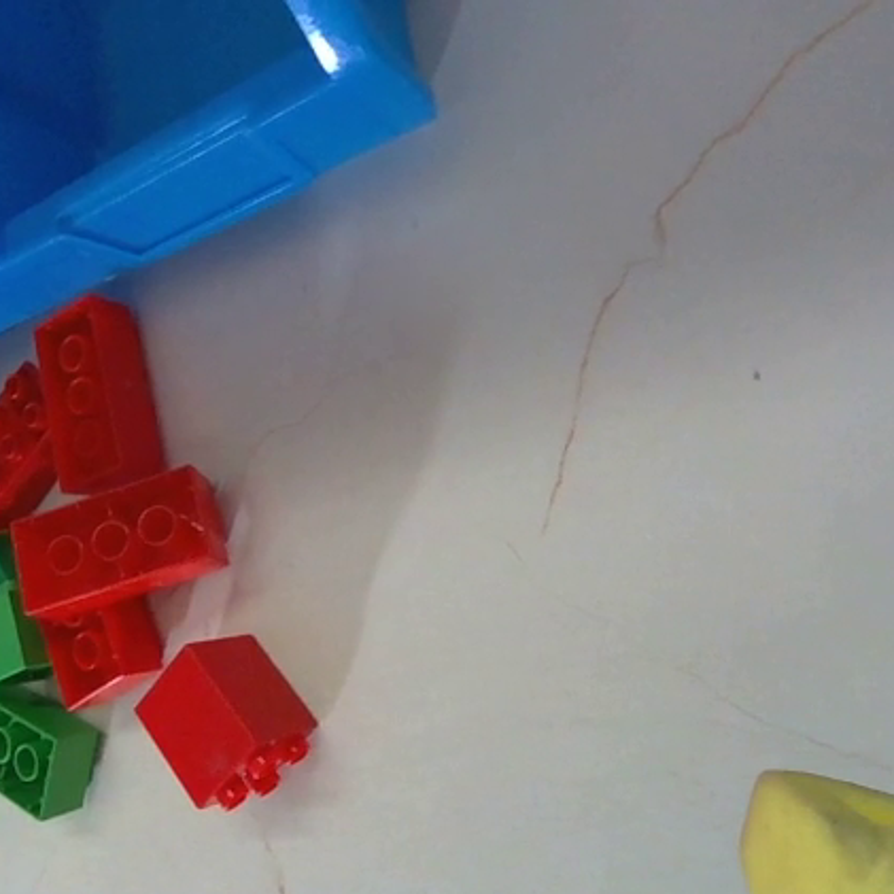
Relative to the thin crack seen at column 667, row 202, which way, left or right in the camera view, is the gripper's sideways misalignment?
left
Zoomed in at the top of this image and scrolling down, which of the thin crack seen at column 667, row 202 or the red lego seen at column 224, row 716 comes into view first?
the thin crack
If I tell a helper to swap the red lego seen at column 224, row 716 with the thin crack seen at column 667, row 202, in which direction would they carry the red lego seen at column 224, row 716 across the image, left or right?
right
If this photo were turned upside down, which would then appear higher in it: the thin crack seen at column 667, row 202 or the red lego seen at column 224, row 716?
the red lego
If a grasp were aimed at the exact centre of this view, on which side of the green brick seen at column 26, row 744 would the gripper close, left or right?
right
